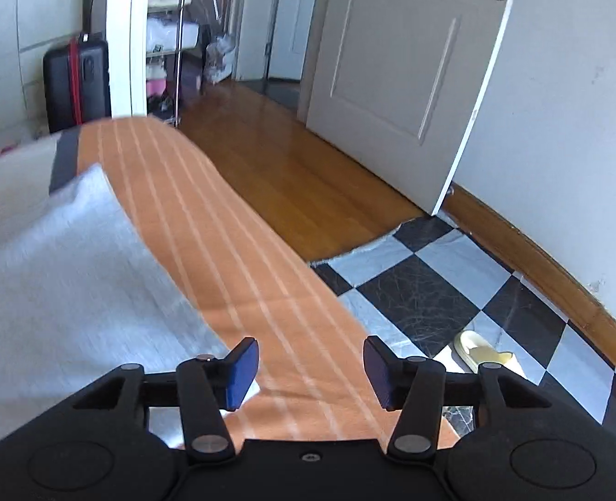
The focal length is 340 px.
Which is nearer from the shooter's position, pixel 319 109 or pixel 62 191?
pixel 62 191

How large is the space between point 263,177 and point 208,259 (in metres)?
1.016

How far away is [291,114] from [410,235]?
1069 millimetres

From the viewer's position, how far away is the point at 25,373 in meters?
0.144

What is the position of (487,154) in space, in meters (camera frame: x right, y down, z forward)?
(0.608, -0.333, 1.030)

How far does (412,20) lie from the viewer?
0.960 m

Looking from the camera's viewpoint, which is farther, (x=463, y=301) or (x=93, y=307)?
(x=463, y=301)

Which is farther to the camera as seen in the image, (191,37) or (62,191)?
(191,37)

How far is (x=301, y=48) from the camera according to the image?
2253 millimetres

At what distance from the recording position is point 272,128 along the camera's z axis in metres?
1.606

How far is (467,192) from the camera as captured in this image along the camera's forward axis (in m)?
1.137

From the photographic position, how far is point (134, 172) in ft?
1.083

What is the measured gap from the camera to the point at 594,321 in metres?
0.838

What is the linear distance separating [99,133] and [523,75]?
111.0cm

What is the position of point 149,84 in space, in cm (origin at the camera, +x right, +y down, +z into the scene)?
(-76.9, -81.8, 141.8)

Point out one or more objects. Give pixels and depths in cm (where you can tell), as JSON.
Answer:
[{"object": "wooden floor", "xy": [295, 163], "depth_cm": 135.5}, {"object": "black suitcase", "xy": [75, 80], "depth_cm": 73.3}, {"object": "checkered mat", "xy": [444, 298], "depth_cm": 89.4}, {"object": "bedspread", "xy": [231, 260], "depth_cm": 27.4}, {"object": "open door", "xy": [411, 63], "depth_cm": 104.2}, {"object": "slipper", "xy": [485, 355]}]

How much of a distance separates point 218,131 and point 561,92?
1.406m

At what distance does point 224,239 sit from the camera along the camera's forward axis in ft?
0.959
